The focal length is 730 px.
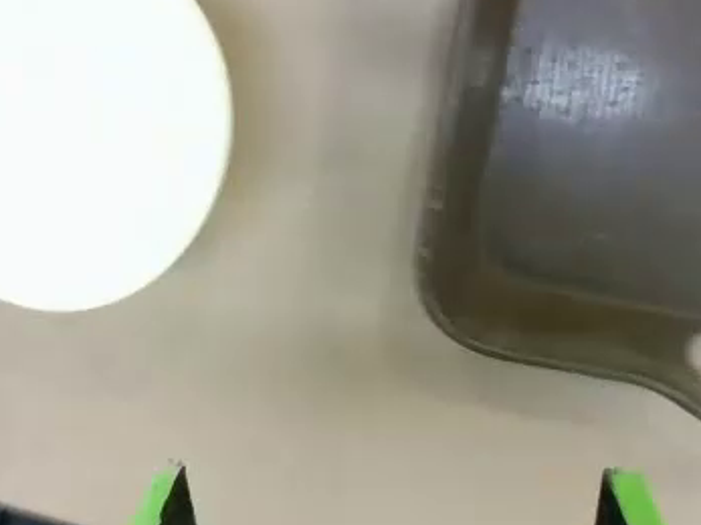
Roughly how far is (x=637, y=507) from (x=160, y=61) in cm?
16.2

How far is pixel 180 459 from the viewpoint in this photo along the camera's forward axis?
0.278 m

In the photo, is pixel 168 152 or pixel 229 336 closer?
pixel 168 152

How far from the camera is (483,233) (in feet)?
0.798

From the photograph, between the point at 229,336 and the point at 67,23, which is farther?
the point at 229,336

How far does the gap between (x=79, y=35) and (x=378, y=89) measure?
9.7cm

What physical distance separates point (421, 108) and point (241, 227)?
7.3cm

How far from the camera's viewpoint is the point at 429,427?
10.48 inches

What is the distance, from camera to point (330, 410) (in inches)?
10.53

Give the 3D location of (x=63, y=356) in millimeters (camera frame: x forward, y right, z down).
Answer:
(271, -112, 36)

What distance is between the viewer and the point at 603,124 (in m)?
0.229

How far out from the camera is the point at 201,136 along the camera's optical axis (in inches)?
7.83

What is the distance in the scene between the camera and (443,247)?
226 mm

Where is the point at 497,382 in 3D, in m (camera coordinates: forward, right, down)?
(0.260, 0.053, 0.044)

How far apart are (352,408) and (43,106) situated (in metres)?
0.151

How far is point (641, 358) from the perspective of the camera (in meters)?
0.232

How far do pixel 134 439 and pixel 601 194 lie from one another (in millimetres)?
198

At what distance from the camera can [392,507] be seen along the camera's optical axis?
27.7 centimetres

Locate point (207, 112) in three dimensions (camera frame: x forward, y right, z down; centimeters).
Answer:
(19.7, -4.0, -4.1)

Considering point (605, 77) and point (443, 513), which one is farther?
point (443, 513)

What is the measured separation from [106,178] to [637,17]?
174mm
